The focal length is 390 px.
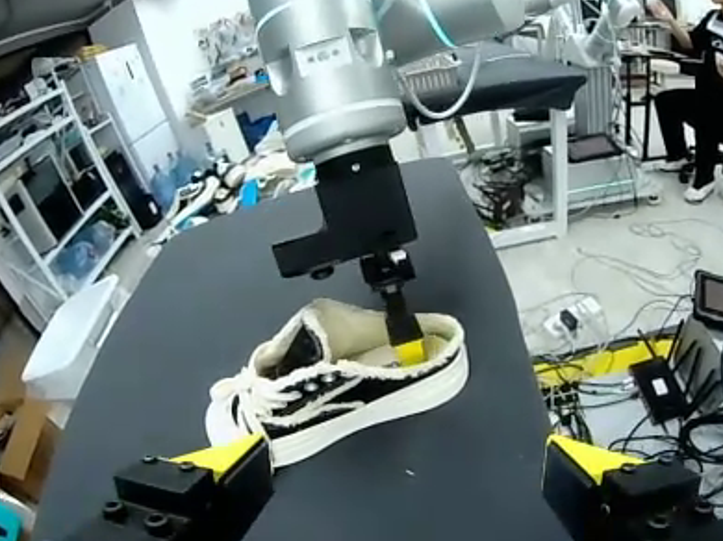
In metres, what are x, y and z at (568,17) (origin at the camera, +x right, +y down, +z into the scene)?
(0.956, -1.290, 1.442)

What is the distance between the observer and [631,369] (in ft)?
2.976

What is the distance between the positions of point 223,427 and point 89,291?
913 millimetres

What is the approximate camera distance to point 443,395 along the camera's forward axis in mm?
329

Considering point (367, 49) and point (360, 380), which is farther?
point (360, 380)

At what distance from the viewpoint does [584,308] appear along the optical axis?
4.043 ft

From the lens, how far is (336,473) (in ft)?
1.009

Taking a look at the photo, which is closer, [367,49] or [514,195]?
[367,49]

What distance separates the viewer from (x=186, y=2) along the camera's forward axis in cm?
376.9

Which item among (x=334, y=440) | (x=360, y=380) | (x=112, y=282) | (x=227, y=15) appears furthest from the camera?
(x=227, y=15)

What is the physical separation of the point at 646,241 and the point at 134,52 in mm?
4941

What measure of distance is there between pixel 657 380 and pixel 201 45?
550.3 centimetres

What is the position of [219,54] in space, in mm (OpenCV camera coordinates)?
(-1895, -2798, 4294)

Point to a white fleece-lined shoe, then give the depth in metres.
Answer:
[342, 378], 0.293 metres

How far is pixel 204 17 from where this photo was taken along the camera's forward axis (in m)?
3.954

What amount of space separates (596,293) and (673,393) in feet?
1.883

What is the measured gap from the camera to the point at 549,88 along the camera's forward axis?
3.811ft

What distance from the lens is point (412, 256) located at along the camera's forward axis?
1.687 ft
